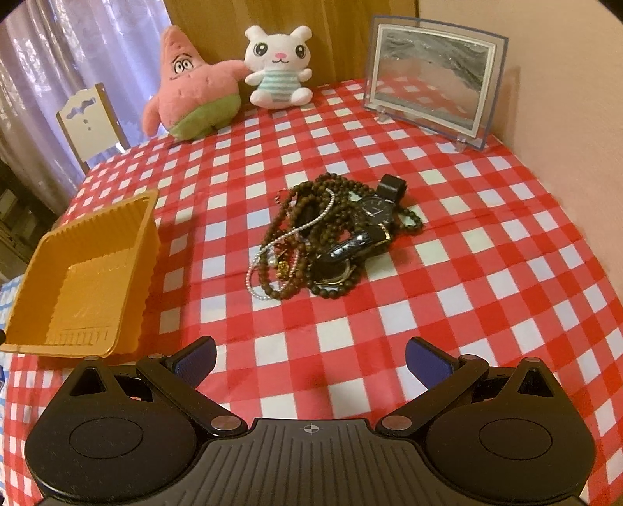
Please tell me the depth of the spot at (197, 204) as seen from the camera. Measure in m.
Approximately 0.379 m.

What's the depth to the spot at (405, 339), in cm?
The camera is 22.4 cm from the spot at (405, 339).

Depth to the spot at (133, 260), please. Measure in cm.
Roughly 25.2 cm.

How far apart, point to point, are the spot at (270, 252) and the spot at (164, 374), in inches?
That's roughly 9.2 in.

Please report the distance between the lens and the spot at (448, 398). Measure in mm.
64 mm from the camera.

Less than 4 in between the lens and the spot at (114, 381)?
Yep.

